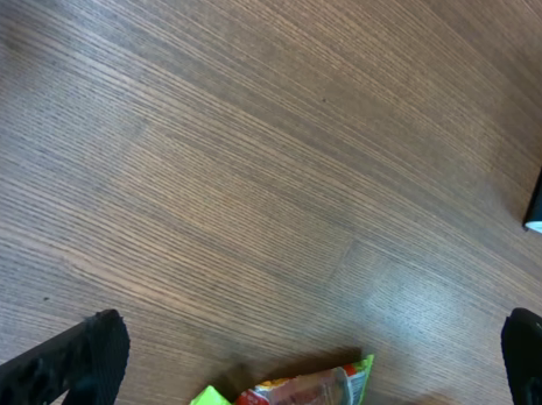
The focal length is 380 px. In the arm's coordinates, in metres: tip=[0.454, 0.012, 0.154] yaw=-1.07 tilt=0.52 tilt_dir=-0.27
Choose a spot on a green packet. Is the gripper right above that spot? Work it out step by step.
Green packet: pixel (332, 386)
Going straight down, the gripper lands at: (221, 225)
Error right in the picture ~ 0.074 m
Error up in the picture ~ -0.118 m
Picture right, in the arm's axes = (cos(yaw), sin(yaw)) = (cos(-1.07), sin(-1.07)) = (0.480, -0.877)
Picture up, in the arm's axes = (-sin(yaw), cos(yaw)) = (0.877, 0.480)
Move = error right * picture right + error up * picture up = 0.074 * (0.480, -0.877) + (-0.118) * (0.877, 0.480) = (-0.068, -0.122) m
Target = tip + move = (0.454, 0.012) + (-0.068, -0.122) = (0.386, -0.110) m
Distance to move = sqrt((-0.068)**2 + (-0.122)**2) = 0.140 m
Lined up (within 0.02 m)? 0.140 >= 0.02, so no
